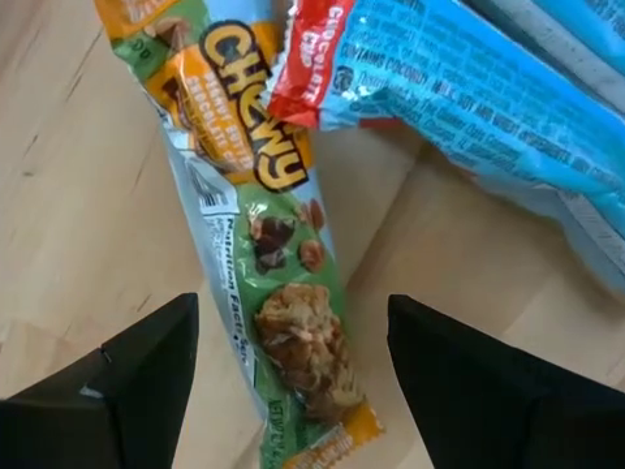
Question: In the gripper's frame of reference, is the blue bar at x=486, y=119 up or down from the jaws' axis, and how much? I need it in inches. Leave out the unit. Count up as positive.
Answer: +2.0

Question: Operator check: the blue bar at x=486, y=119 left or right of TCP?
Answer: right

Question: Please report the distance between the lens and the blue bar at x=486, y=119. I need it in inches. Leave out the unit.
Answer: 3.0

